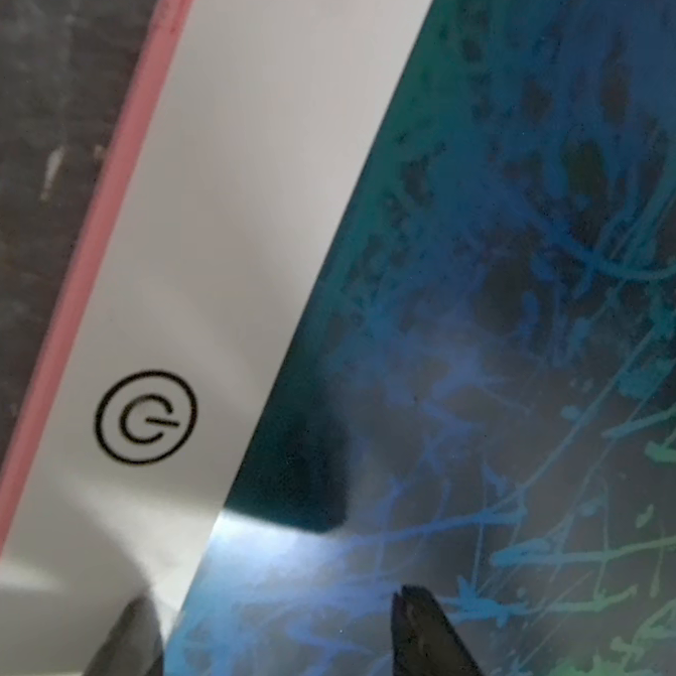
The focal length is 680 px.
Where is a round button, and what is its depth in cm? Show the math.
Pixel: (147, 411)
Endpoints: (95, 418), (195, 418)
Size in pixels = 195 - 95 = 100 px
Actual size ≈ 1.3 cm
Distance = focal length * actual size / size in pixels = 680 * 1.3 / 100 = 8.8 cm
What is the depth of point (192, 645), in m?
0.102
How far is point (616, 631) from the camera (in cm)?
14.0
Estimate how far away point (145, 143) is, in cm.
7.6
